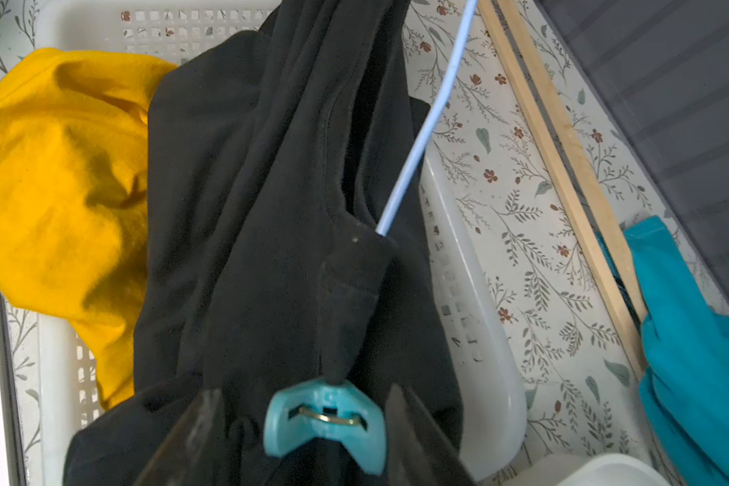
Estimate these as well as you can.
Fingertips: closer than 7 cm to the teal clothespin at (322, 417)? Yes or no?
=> Yes.
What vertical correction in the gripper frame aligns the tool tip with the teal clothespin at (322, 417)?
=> Down: 2.6 cm.
